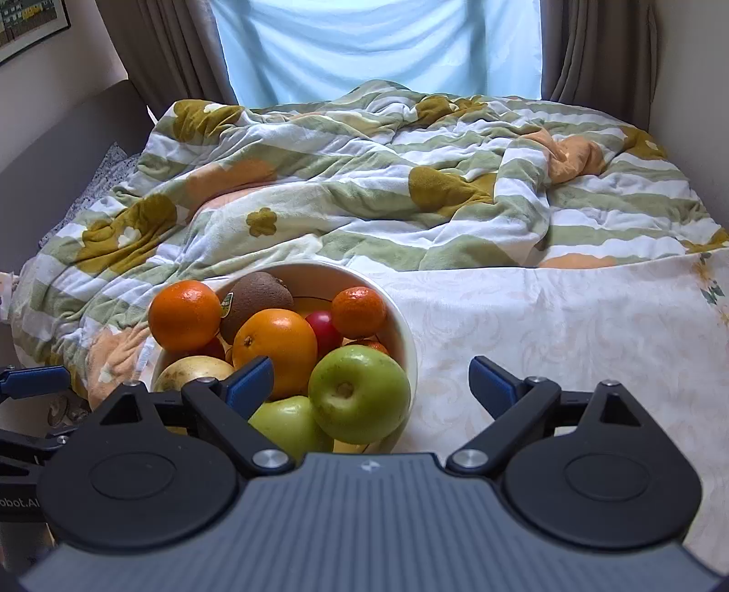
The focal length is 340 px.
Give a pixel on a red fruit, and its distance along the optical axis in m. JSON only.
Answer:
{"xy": [325, 329], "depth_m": 0.224}

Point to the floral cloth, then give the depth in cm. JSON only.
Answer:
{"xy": [569, 328], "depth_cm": 22.1}

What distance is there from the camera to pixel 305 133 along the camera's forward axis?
2.458 ft

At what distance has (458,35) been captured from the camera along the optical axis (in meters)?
0.999

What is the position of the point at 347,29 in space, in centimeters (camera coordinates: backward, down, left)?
(-103.5, -95.5, 7.8)

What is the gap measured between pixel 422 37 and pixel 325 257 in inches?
40.21

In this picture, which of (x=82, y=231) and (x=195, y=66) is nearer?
(x=82, y=231)

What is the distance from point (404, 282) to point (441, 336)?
66 mm

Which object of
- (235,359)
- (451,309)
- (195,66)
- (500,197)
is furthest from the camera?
(195,66)

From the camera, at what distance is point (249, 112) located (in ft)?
2.638

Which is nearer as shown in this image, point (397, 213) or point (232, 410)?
point (232, 410)

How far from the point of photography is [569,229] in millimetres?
534

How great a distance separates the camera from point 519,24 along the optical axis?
91.6 centimetres

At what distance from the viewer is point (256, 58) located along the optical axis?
1.144 meters

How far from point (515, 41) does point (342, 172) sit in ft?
3.147

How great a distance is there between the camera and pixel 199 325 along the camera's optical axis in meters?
0.207

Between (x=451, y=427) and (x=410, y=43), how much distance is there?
131.4cm

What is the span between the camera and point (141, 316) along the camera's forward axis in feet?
1.867

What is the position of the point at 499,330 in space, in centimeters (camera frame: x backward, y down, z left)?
(-23.1, 3.7, -9.5)
